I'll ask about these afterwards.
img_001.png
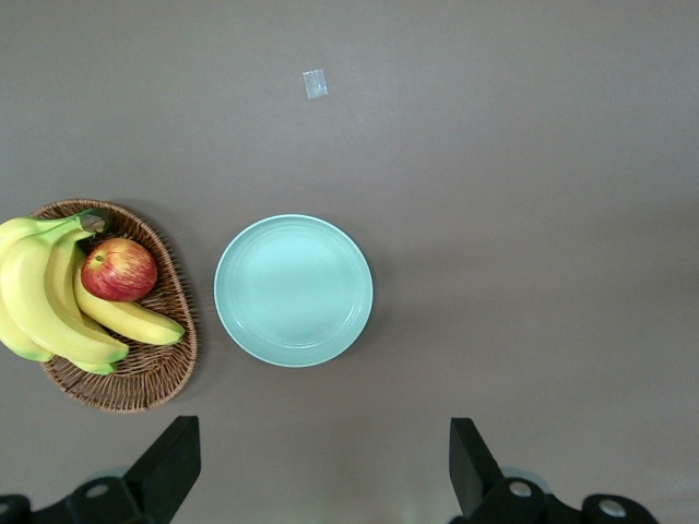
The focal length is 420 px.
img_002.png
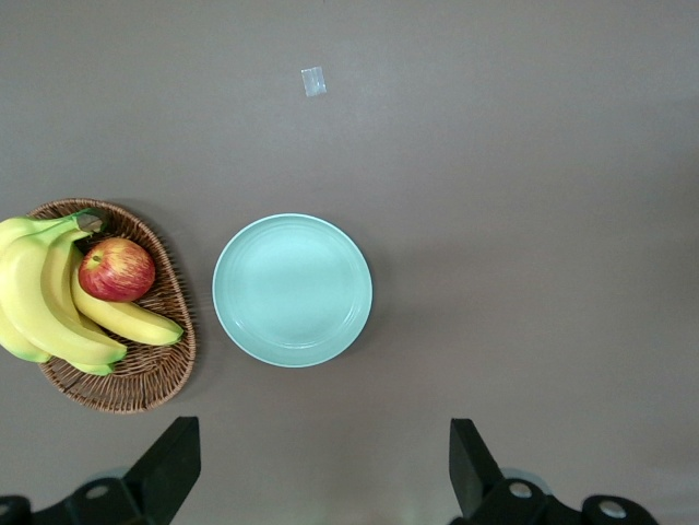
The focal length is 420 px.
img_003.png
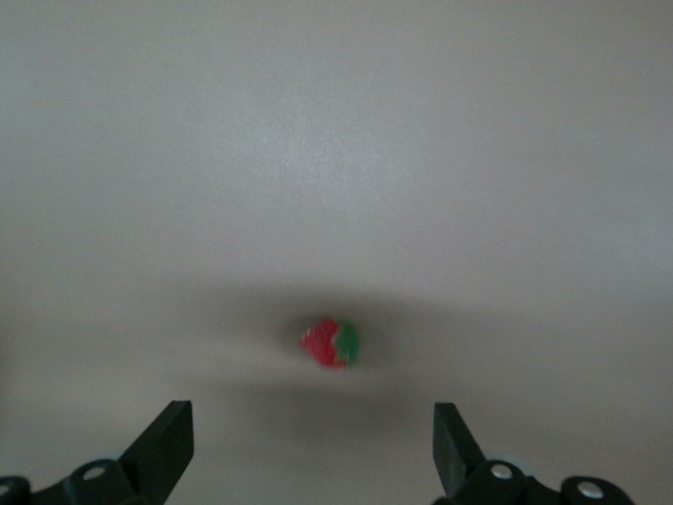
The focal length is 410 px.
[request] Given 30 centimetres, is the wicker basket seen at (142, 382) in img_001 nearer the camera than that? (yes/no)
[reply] No
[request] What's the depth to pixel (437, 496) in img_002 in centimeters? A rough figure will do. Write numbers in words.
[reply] Sixty-three centimetres
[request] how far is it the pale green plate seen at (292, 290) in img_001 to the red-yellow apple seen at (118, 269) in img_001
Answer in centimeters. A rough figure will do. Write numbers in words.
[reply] Twenty centimetres
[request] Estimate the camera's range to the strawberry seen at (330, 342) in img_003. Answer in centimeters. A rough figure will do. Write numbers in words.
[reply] Twenty-four centimetres
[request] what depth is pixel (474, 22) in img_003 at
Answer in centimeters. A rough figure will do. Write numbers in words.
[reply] Twenty-five centimetres
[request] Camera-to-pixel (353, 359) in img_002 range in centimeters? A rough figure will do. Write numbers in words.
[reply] Fifty-eight centimetres
